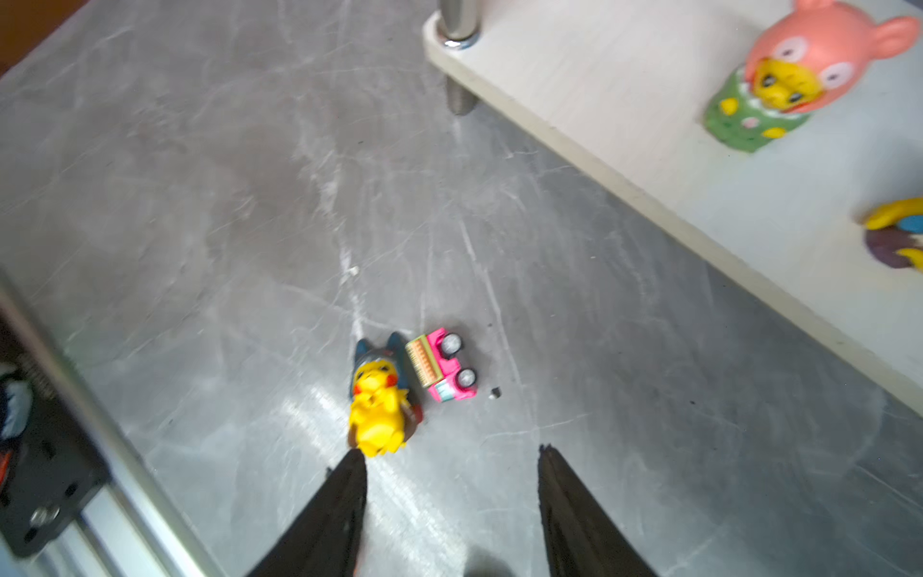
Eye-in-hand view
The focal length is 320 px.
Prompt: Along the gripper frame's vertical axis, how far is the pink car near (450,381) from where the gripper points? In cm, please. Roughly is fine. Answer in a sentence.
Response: The up/down offset of the pink car near (450,381) from the tool axis, in the gripper frame, is 6 cm down.

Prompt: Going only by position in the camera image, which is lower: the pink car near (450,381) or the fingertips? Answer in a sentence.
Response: The fingertips are lower in the camera image.

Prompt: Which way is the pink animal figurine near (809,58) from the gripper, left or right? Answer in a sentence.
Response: The side of the gripper that the pink animal figurine near (809,58) is on is the right.

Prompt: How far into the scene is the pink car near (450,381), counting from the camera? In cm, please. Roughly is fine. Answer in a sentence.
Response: The pink car near (450,381) has a depth from the camera of 21 cm.

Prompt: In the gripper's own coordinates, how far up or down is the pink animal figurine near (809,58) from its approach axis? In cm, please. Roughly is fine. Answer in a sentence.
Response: The up/down move of the end effector in its own frame that lines it up with the pink animal figurine near (809,58) is 10 cm up.

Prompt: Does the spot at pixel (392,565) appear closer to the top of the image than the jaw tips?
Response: No.

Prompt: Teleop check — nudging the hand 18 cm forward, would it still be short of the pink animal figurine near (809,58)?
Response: no

